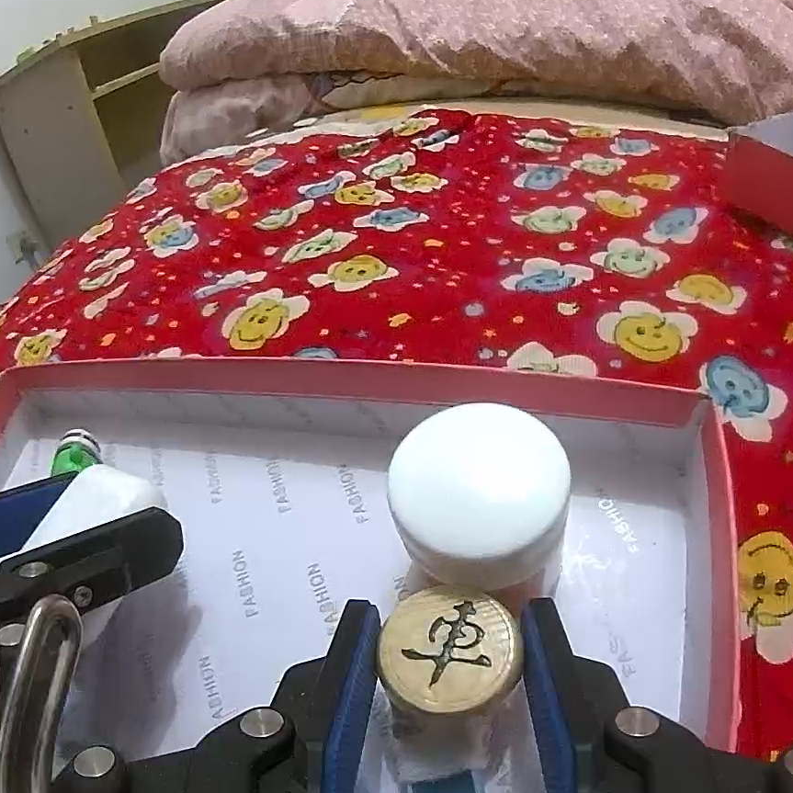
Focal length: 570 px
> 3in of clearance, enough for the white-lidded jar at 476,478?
yes
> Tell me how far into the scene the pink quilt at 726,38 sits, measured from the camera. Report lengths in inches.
about 16.5in
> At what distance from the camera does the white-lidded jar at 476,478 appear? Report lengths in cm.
about 12.2cm
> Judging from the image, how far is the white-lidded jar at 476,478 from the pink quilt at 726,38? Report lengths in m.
about 0.620m
